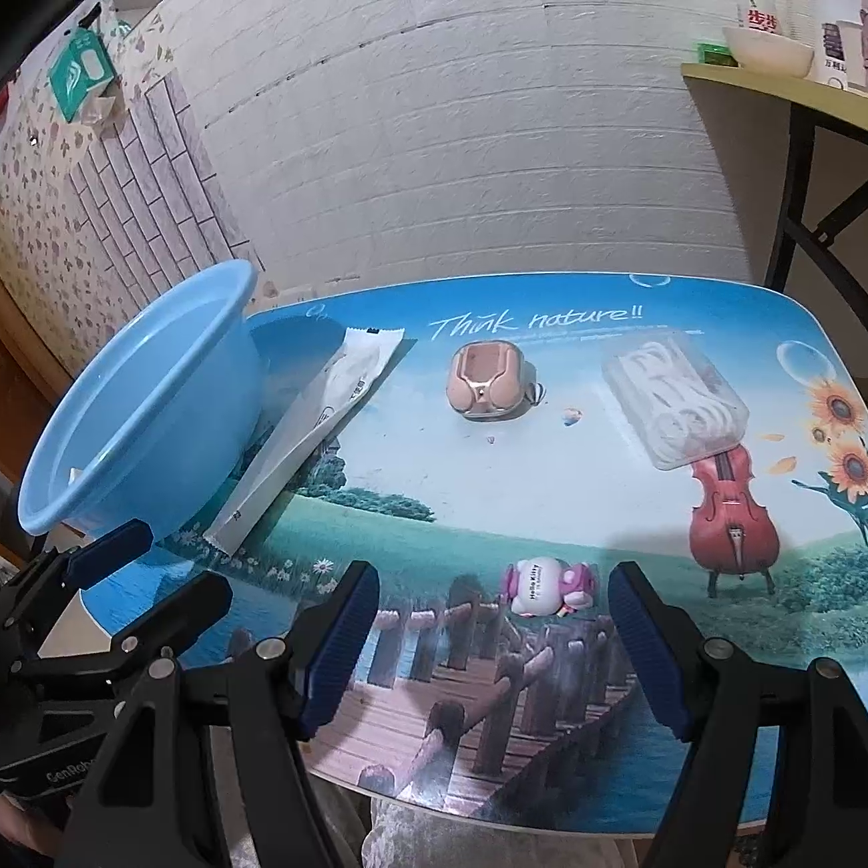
Q1. How long is the small pink-and-white Hello Kitty toy @ <537, 585> please in centimetres?
A1. 3.6 cm

Q2. Compute the depth of the small pink-and-white Hello Kitty toy @ <537, 585> in camera coordinates. Use centimetres.
A2. 14.7 cm

